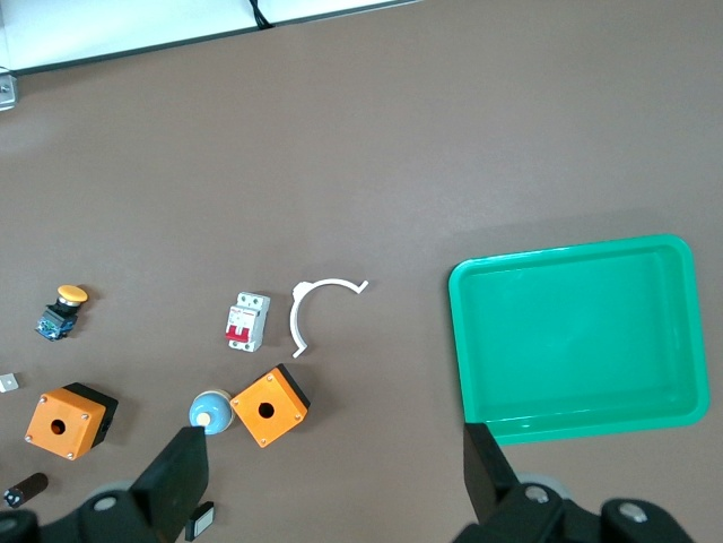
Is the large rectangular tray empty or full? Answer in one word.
Empty
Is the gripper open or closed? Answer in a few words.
The gripper is open.
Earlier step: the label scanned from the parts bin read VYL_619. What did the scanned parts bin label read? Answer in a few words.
It read VYL_619.
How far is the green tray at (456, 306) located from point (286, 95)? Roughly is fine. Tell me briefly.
Roughly 0.39 meters.
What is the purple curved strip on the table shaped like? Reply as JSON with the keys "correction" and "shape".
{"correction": "The curved strip is white, not purple.", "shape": "an arc with bent ends"}
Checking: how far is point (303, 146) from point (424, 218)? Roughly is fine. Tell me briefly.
Best guess: 0.21 meters.
